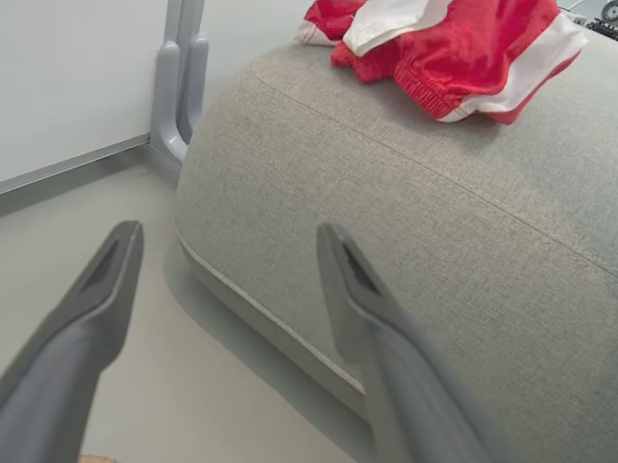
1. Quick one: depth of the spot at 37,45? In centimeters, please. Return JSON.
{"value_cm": 44.8}
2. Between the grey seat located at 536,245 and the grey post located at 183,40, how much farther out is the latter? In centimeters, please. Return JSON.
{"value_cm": 30.9}
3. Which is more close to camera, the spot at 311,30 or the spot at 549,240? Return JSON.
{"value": "spot at 549,240"}
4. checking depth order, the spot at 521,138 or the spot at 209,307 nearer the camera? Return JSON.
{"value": "spot at 521,138"}
